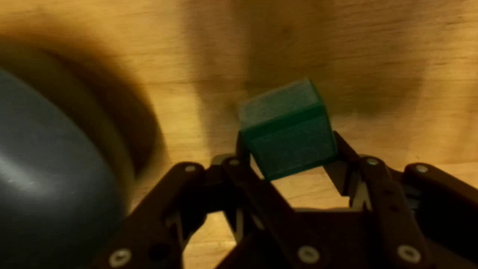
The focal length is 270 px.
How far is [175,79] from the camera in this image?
7.04 inches

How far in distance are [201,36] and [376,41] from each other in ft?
0.339

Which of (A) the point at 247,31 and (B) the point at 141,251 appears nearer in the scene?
(B) the point at 141,251

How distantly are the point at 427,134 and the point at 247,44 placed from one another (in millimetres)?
138

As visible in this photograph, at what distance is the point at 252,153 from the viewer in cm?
13.8

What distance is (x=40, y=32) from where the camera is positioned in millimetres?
168

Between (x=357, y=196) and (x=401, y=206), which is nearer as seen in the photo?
(x=401, y=206)

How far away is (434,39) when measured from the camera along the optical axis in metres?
0.159

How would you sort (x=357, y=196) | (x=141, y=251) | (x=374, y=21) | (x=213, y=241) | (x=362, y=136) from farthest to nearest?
(x=213, y=241), (x=362, y=136), (x=374, y=21), (x=357, y=196), (x=141, y=251)

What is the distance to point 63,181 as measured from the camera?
0.211m

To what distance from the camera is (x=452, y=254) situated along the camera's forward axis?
0.078 metres

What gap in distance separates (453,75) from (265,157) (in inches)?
5.14

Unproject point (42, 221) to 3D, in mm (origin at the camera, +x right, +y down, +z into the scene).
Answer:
(-156, 68, 216)

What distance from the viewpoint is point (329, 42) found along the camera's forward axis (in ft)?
0.533

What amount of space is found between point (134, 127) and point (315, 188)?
14.5cm

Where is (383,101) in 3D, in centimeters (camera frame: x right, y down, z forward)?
(9.3, -2.2, 17.9)

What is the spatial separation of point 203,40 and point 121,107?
7.6 cm

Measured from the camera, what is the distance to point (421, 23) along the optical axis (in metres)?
0.155

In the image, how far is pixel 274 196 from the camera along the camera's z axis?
3.67 inches

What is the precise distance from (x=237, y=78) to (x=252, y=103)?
0.038 metres

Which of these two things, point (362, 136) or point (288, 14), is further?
point (362, 136)

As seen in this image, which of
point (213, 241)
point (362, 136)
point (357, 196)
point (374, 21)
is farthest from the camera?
point (213, 241)

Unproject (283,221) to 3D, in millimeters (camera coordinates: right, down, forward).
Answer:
(12, 25, 79)
